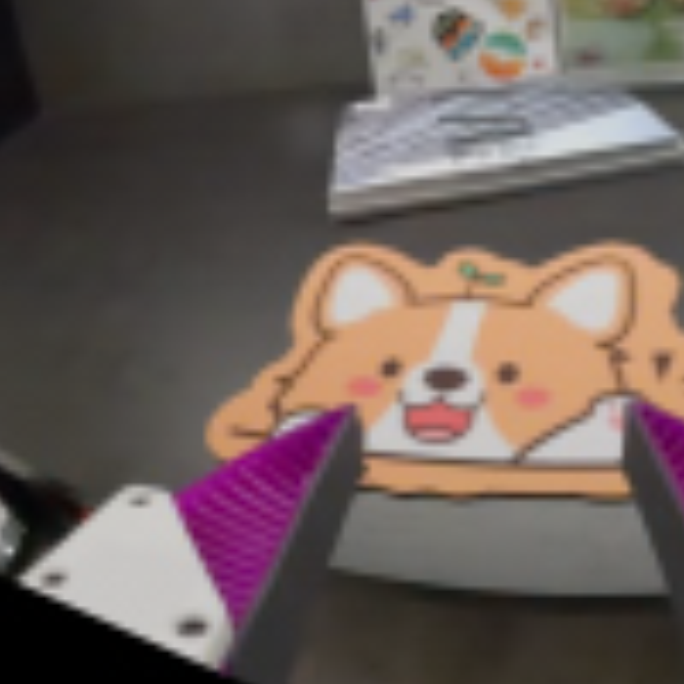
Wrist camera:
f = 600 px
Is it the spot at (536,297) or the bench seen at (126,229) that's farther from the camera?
bench seen at (126,229)
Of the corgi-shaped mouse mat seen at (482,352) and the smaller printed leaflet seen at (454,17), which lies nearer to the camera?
corgi-shaped mouse mat
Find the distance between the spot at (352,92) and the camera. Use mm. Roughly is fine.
690
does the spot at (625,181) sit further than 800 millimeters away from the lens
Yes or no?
No.
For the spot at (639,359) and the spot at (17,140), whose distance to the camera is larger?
spot at (17,140)
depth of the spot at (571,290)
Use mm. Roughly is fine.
340
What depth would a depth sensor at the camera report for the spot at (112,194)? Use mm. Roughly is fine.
603
